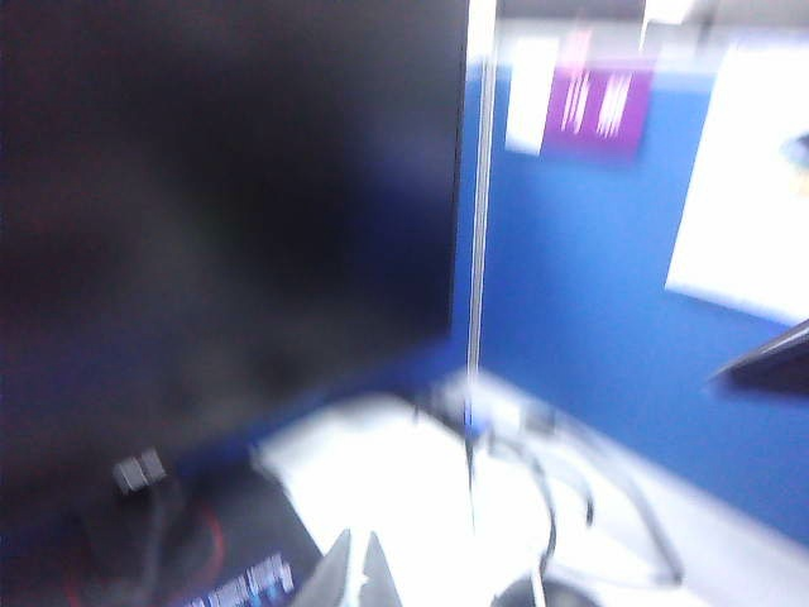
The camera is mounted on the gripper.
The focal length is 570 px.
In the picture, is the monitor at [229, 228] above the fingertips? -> Yes.
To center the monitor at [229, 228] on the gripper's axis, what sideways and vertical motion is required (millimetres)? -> Go 118 millimetres left and 62 millimetres down.
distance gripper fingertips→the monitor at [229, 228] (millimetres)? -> My estimate: 324 millimetres.
